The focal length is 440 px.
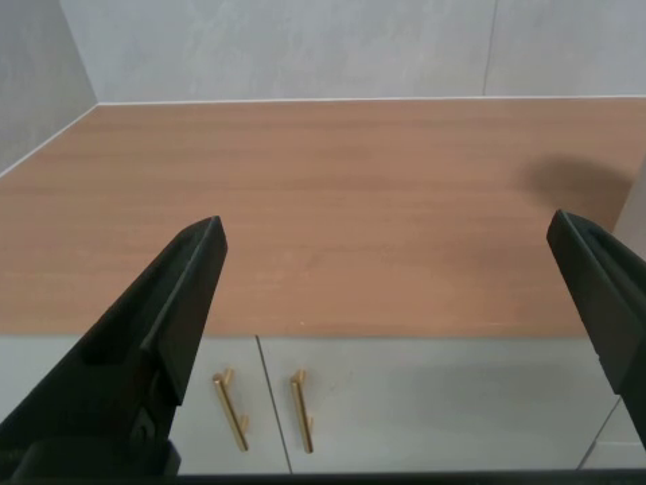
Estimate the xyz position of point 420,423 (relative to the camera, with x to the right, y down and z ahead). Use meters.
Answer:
(0.118, 0.219, 0.513)

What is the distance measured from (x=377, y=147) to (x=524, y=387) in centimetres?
41.3

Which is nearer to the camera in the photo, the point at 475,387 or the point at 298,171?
the point at 475,387

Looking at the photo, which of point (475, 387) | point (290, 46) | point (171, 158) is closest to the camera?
point (475, 387)

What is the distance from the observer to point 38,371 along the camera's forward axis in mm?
494

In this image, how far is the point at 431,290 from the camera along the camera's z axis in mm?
415

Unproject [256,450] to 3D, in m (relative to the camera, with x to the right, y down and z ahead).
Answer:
(-0.090, 0.283, 0.592)

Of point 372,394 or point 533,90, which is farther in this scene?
point 533,90

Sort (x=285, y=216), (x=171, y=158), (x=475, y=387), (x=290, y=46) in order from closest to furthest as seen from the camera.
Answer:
(x=475, y=387), (x=285, y=216), (x=171, y=158), (x=290, y=46)

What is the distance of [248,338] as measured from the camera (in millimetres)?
426

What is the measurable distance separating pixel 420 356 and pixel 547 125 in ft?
1.749

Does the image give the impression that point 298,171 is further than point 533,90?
No

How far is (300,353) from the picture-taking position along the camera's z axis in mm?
435

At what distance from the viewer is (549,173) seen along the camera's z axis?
59.1 cm

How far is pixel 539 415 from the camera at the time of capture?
48.5 cm

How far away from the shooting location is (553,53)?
0.789 meters

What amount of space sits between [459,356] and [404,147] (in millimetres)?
375

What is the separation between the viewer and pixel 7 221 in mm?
581

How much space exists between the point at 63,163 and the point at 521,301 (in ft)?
2.298

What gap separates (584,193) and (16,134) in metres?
0.850

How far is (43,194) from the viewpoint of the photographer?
2.085ft

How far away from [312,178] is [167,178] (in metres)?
0.213

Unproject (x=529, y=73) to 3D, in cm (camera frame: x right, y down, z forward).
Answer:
(40.4, -33.1, 81.7)
